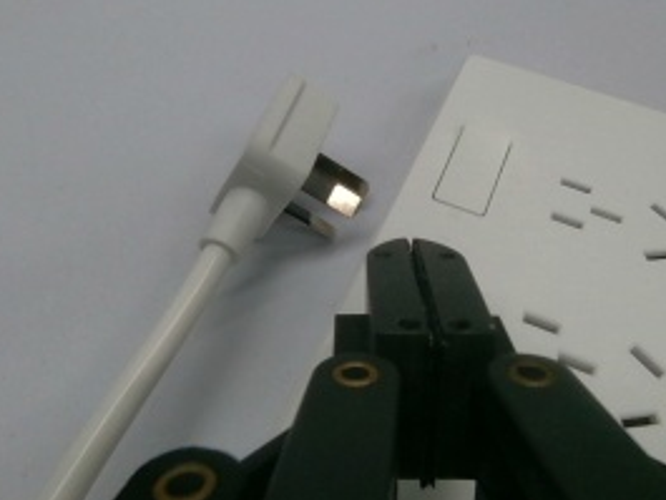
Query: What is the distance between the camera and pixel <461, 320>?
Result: Roughly 80 mm from the viewpoint.
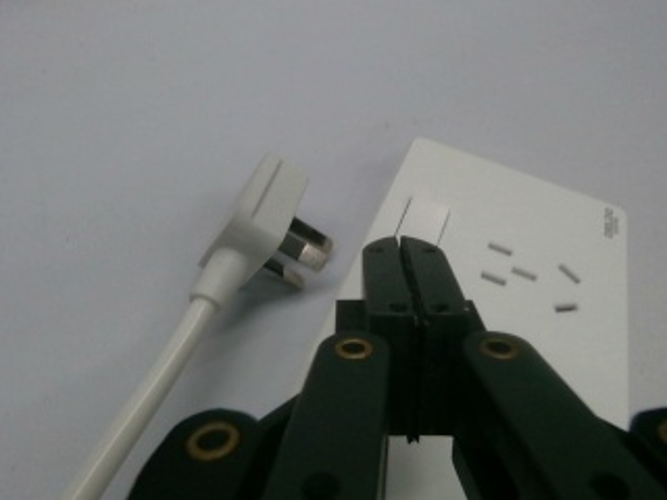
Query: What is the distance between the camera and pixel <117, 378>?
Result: Roughly 134 mm from the viewpoint.
